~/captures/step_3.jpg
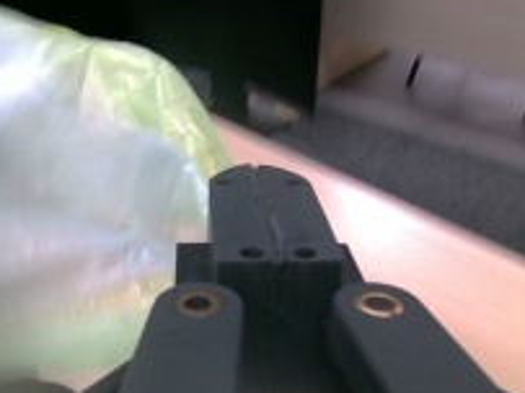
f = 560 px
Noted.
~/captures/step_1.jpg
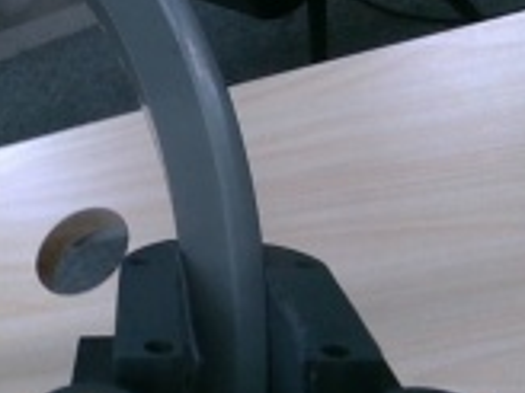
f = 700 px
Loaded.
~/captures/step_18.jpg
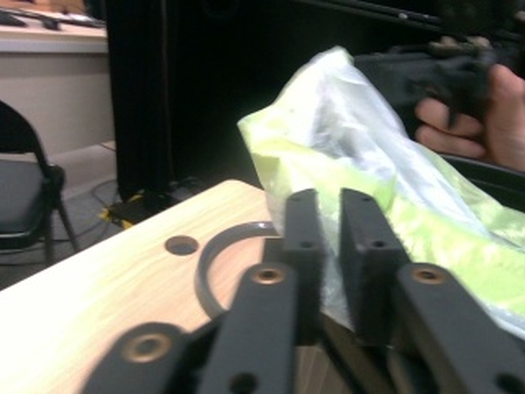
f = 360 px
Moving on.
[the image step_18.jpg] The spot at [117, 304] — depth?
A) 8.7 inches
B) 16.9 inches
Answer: B) 16.9 inches
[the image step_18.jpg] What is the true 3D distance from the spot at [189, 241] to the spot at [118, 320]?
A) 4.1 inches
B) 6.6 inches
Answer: B) 6.6 inches
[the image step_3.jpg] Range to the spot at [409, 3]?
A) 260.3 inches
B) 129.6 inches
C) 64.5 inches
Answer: C) 64.5 inches
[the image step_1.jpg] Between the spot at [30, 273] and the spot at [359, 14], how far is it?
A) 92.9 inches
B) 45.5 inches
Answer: B) 45.5 inches
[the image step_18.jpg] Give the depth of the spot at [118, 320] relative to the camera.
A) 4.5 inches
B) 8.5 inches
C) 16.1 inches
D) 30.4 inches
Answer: C) 16.1 inches
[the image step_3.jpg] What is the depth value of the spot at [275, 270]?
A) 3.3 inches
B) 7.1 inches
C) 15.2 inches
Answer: A) 3.3 inches
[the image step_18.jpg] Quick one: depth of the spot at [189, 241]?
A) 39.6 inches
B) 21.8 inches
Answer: B) 21.8 inches
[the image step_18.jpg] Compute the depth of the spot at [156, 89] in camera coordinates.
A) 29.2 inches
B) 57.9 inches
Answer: B) 57.9 inches
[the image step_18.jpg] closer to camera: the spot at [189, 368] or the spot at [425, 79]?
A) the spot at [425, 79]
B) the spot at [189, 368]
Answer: B) the spot at [189, 368]
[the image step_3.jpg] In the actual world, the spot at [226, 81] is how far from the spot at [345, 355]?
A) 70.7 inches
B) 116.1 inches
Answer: A) 70.7 inches
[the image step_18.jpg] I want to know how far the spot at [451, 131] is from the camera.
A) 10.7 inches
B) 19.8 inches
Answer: A) 10.7 inches
